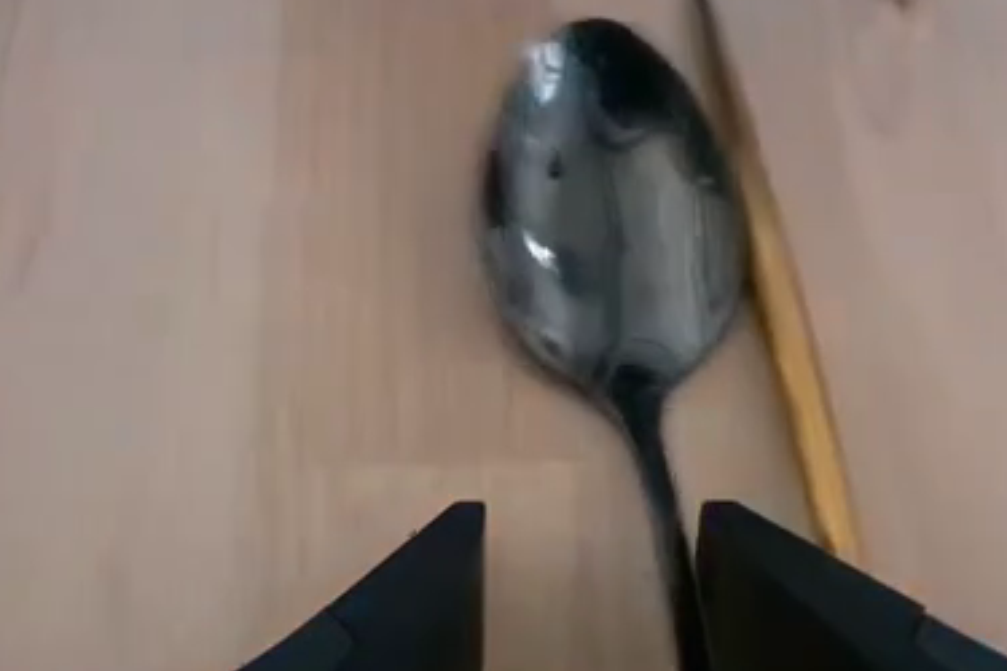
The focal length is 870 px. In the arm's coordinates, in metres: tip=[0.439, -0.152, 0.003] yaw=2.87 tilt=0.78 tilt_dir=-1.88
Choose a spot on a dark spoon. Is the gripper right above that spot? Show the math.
Dark spoon: pixel (613, 199)
Spot straight below the gripper: (588, 541)
Gap right in the image ~ 0.004 m
Gap up in the image ~ 0.046 m
Image right, in the arm's axes = (cos(yaw), sin(yaw)) = (cos(2.87), sin(2.87)) = (-0.963, 0.268)
Image up, in the arm's axes = (-sin(yaw), cos(yaw)) = (-0.268, -0.963)
Move = gap right * image right + gap up * image up = 0.004 * (-0.963, 0.268) + 0.046 * (-0.268, -0.963) = (-0.016, -0.043) m
Target = tip + move = (0.439, -0.152) + (-0.016, -0.043) = (0.423, -0.195) m
Distance to move = sqrt((-0.016)**2 + (-0.043)**2) = 0.046 m
Lined up (within 0.02 m)? 0.046 >= 0.02, so no
